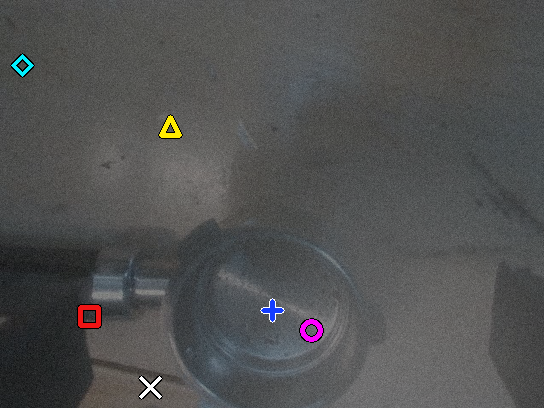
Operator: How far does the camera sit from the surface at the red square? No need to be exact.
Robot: Depth: 17 centimeters.
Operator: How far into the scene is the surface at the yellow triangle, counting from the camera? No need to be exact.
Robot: Maybe 18 centimeters.
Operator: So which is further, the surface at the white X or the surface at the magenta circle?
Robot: I'd go with the surface at the white X.
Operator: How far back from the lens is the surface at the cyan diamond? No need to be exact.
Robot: It's about 18 centimeters away.
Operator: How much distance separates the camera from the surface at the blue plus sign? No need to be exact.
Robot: Roughly 16 centimeters from the viewpoint.
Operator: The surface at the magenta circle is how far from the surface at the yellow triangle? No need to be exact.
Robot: About 8 centimeters apart.
